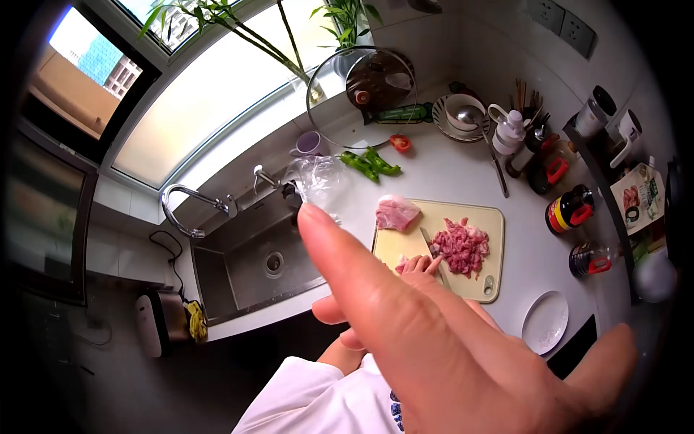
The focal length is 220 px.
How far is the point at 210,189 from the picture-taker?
31.52 inches

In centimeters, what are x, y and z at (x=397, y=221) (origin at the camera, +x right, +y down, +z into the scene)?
(15.6, 2.1, 61.3)

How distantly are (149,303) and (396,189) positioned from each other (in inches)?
41.47

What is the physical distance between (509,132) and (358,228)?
0.522m

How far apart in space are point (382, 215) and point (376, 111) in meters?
0.382

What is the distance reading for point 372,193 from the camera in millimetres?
697

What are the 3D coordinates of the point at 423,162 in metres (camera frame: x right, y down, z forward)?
(0.261, -0.166, 0.673)

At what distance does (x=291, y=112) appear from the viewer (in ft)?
2.298

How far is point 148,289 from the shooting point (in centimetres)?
67.6

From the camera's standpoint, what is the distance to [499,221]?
547 mm

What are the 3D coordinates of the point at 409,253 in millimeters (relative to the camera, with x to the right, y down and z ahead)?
(186, 110, 595)

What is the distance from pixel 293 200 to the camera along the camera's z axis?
0.844 meters

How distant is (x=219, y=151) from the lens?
750 millimetres

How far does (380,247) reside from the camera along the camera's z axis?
0.626m

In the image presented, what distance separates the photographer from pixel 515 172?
0.556m

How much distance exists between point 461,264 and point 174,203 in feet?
4.021
